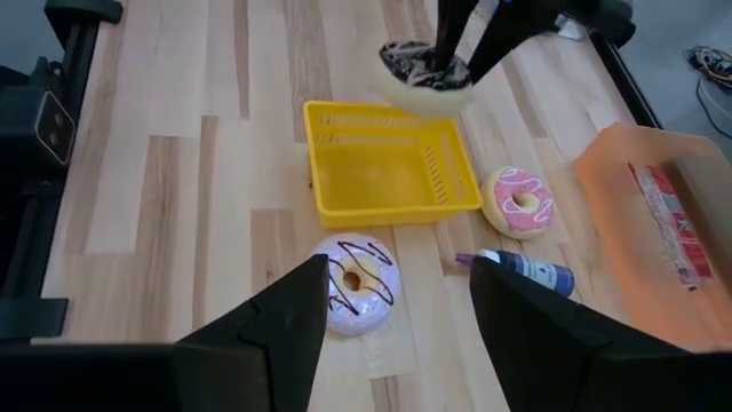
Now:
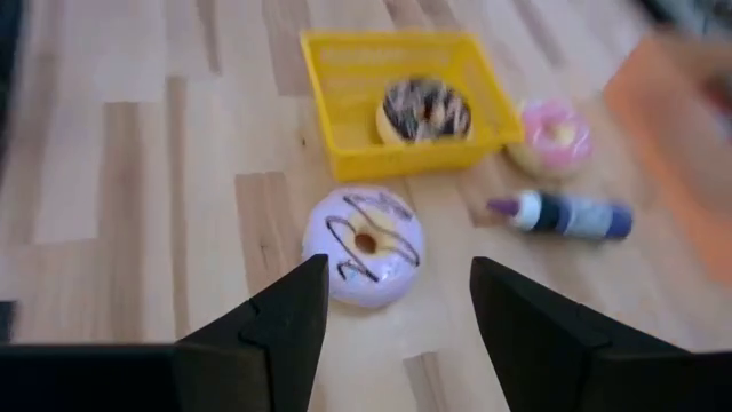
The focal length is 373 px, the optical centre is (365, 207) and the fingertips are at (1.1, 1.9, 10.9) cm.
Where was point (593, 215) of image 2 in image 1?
[542, 274]
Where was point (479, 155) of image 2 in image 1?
[456, 214]
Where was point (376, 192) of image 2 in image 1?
[365, 240]
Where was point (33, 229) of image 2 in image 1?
[86, 241]
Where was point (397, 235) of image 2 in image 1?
[377, 278]
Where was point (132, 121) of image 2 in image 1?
[171, 153]
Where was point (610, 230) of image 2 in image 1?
[556, 288]
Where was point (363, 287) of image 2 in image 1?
[345, 319]
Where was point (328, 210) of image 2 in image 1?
[325, 250]
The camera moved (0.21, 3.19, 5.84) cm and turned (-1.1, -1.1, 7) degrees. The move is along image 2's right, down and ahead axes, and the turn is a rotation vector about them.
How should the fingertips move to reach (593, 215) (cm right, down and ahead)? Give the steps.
Match in image 1: (542, 274)
Lens distortion: small
With the camera's turn undone = (542, 274) rotated by (1.1, 1.1, -7) degrees = (557, 245)
Disparity in x = 557 - 593 = -36 px
Pixels from centre = 557 - 365 = 192 px
Depth = (focal length * move right - pixels from centre * move ahead) / disparity = (373 * 0.21 - 192 * 5.84) / (-36) = (78.33 - 1121.28) / (-36) = -1042.95 / (-36) = 29.0 cm
Right of the camera = (x - centre x) * depth / focal length = (593 - 365) * 29.0 / 373 = 17.7 cm
Down from the camera = (y - centre y) * depth / focal length = (215 - 207) * 29.0 / 373 = 0.6 cm
From the fingertips = (right, down, depth) - fingertips = (17.7, 0.6, 29.0) - (1.1, 1.9, 10.9) = (16.6, -1.3, 18.1) cm
Is that point where the fingertips would close? no
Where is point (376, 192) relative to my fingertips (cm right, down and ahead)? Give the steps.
Match in image 1: (365, 240)
Lens distortion: small
With the camera's turn undone = (365, 240) rotated by (1.1, 1.1, -7) degrees = (376, 232)
Disparity in y = 232 - 192 = 40 px
Pixels from centre = 232 - 207 = 25 px
Depth = (focal length * move down - pixels from centre * move ahead) / disparity = (373 * 3.19 - 25 * 5.84) / 40 = (1189.87 - 146) / 40 = 1043.87 / 40 = 26.1 cm
Right of the camera = (x - centre x) * depth / focal length = (376 - 365) * 26.1 / 373 = 0.8 cm
Down from the camera = (y - centre y) * depth / focal length = (192 - 207) * 26.1 / 373 = -1.0 cm
From the fingertips = (right, down, depth) - fingertips = (0.8, -1.0, 26.1) - (1.1, 1.9, 10.9) = (-0.3, -2.9, 15.2) cm
Is that point where the fingertips would close? no
